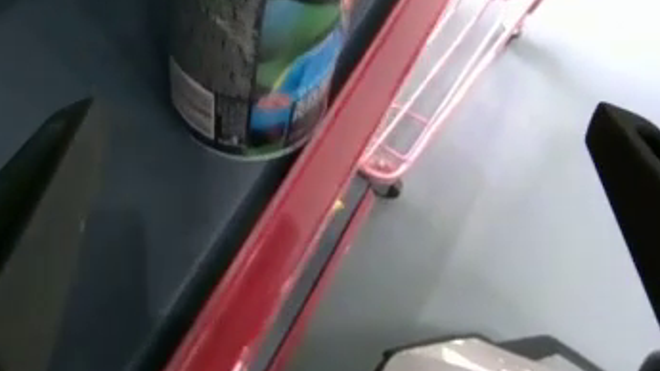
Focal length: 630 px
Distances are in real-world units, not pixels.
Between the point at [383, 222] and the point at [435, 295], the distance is 0.6 ft.
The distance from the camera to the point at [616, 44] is 5.3 ft.
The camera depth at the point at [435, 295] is 4.1 ft.
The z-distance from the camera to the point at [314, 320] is 3.8 ft.
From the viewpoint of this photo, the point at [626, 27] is 5.4 ft away.
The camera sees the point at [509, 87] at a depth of 4.9 ft.
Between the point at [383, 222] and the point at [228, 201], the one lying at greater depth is the point at [383, 222].
